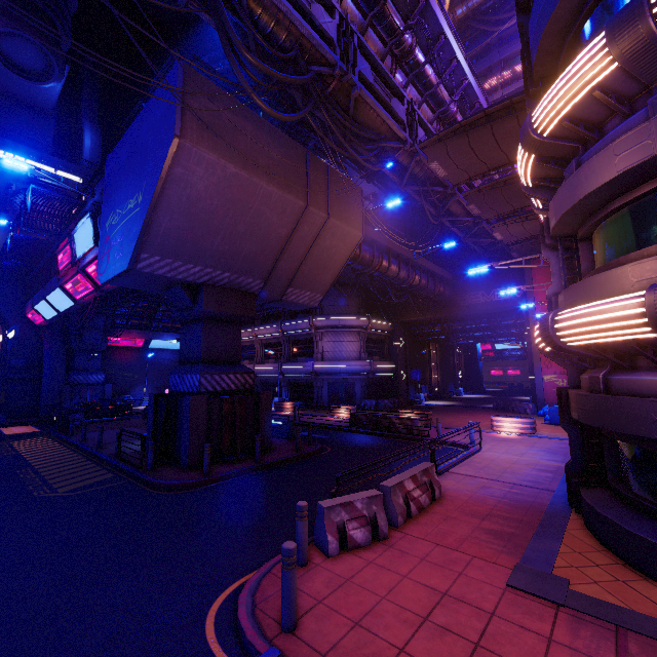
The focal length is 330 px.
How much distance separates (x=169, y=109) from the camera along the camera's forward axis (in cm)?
1054

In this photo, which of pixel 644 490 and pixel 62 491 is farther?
pixel 62 491

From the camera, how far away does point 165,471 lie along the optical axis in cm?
1212

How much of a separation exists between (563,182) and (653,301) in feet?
14.9

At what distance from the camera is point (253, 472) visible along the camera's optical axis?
1248 centimetres

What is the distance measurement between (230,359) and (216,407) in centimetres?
241

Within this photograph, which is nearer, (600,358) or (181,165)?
(600,358)

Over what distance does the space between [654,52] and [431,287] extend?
24294 mm

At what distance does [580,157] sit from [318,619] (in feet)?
33.1

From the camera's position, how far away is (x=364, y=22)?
13.4m

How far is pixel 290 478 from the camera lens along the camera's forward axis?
11680mm

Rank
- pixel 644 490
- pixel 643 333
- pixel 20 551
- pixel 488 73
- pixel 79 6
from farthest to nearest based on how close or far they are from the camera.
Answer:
pixel 79 6 → pixel 488 73 → pixel 20 551 → pixel 644 490 → pixel 643 333

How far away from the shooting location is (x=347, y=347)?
33125 mm

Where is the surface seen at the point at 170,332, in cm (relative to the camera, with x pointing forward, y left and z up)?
(4150, 1991, -45)

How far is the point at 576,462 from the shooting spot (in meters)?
8.45

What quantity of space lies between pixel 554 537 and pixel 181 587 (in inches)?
292

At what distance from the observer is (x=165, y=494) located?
10.3 metres

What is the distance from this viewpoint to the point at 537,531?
282 inches

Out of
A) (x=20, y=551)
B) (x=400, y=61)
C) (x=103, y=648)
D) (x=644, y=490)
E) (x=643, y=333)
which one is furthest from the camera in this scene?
(x=400, y=61)

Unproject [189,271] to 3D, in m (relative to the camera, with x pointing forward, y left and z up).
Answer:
(13.38, 5.67, 2.32)

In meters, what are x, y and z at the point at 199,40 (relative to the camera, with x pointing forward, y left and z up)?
(55.66, 21.83, 48.79)

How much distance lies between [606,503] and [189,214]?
14276 mm

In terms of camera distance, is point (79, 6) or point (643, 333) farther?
point (79, 6)
